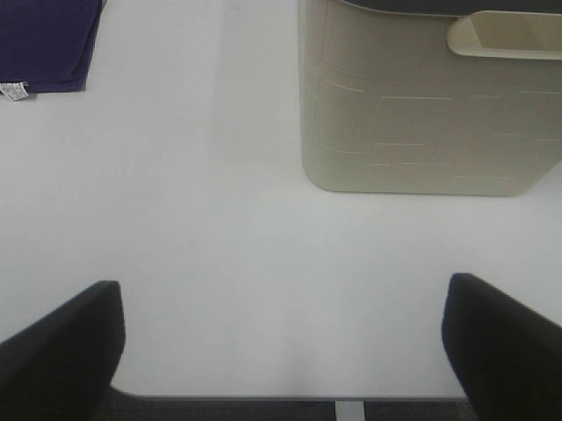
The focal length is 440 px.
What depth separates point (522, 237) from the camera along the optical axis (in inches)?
15.30

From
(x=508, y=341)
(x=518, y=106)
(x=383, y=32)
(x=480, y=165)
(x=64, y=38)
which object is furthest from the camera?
(x=64, y=38)

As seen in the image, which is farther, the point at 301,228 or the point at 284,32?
the point at 284,32

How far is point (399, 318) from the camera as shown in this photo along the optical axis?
1.124ft

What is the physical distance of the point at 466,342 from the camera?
109mm

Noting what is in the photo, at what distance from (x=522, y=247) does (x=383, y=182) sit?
0.432ft

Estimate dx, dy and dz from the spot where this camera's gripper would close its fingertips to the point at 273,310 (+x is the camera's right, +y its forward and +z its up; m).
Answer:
(-0.006, 0.221, -0.058)

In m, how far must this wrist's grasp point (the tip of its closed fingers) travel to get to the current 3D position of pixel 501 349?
0.054

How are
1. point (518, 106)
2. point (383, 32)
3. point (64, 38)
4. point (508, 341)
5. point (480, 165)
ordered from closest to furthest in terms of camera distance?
1. point (508, 341)
2. point (383, 32)
3. point (518, 106)
4. point (480, 165)
5. point (64, 38)

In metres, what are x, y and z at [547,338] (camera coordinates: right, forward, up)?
(0.050, 0.084, -0.027)

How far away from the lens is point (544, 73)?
26.7 centimetres

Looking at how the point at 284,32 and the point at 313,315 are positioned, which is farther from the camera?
the point at 284,32

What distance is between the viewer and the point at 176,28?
20.51 inches

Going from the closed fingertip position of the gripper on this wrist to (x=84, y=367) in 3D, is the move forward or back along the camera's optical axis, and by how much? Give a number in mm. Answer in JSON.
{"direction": "back", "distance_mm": 22}

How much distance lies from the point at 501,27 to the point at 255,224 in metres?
0.312

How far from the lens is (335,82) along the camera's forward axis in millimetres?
285

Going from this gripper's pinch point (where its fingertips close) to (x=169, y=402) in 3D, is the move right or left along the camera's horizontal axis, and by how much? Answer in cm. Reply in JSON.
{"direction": "left", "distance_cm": 7.6}

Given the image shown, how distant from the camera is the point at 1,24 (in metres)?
0.494

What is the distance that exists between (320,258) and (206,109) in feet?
0.653

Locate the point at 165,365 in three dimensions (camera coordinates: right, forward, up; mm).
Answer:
(-83, 316, -121)

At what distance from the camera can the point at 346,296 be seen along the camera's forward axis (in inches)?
13.80

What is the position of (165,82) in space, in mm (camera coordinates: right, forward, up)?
(-124, 473, 122)

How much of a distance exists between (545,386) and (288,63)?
1.507 feet

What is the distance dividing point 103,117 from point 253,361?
28.1 centimetres

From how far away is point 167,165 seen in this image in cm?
41.3

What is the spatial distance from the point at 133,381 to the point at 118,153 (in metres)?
0.208
